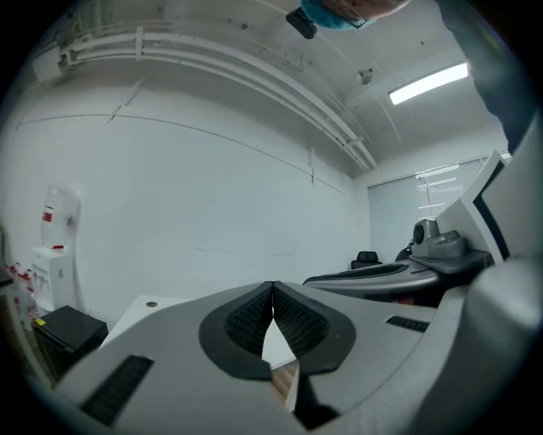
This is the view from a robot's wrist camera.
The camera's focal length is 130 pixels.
Question: Could you check which is nearer to the camera, pixel [311, 155] or pixel [336, 151]?
Answer: Pixel [311, 155]

Question: Pixel [344, 234] — depth? Roughly is fine. Say it as you would aloud.
Answer: One hundred ninety centimetres

Question: Could you estimate how far pixel [193, 134] is from the camera? Roughly is fine. Say it as you would aloud.
Answer: Ninety-five centimetres

Question: which is deeper pixel [198, 223] or pixel [321, 132]
Answer: Pixel [321, 132]

Question: How far away from the viewer does pixel [299, 145] sit? Roughly is fine. Say it as you would aloud.
Answer: One hundred sixty-five centimetres

Question: How far is pixel [193, 134] from pixel [321, 132]? Roughly is fine. Say it as you would aloud.
Answer: Two hundred sixteen centimetres

Question: Please determine how far apart pixel [299, 145] and pixel [336, 151] are. Roughly is fine. Say it as you would aloud.
Answer: One hundred nine centimetres

